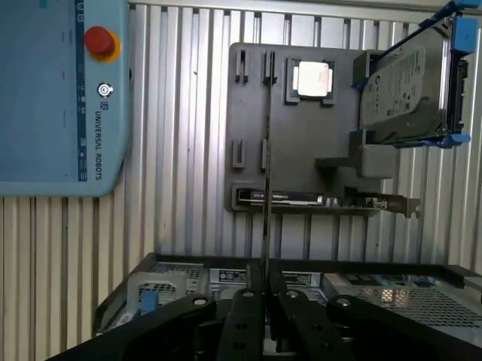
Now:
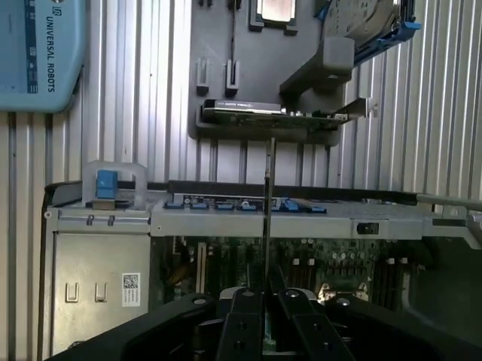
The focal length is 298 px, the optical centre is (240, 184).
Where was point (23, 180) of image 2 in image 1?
[74, 253]
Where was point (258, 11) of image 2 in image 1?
[294, 87]
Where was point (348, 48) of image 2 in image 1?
[388, 158]
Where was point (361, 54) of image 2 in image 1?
[403, 144]
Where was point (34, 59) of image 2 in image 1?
[84, 149]
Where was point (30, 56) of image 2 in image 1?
[81, 147]
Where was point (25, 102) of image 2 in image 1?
[77, 190]
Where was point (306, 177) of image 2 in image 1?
[343, 248]
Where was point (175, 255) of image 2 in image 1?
hidden
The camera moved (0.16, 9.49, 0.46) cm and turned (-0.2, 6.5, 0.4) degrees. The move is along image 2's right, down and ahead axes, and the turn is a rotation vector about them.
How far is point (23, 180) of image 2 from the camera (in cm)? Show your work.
Same point in image 1: (74, 253)
Lens distortion: small
Corrected for the turn = (74, 253) rotated by (0.2, -6.5, -0.4) degrees = (27, 258)
Parallax in y = 258 - 180 = 78 px
Pixels from centre = 258 - 184 = 74 px
Depth = (focal length · move down - pixels from centre · move ahead) / parallax = (298 · 9.49 - 74 · 0.46) / 78 = (2828.02 - 34.04) / 78 = 2793.98 / 78 = 35.8 cm
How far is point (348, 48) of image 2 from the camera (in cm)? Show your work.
Same point in image 1: (388, 158)
Lens distortion: small
Corrected for the turn = (388, 158) rotated by (0.2, -6.5, -0.4) degrees = (348, 157)
Parallax in y = 157 - 48 = 109 px
Pixels from centre = 157 - 184 = -27 px
Depth = (focal length · move down - pixels from centre · move ahead) / parallax = (298 · 9.49 - (-27) · 0.46) / 109 = (2828.02 - (-12.42)) / 109 = 2840.44 / 109 = 26.1 cm
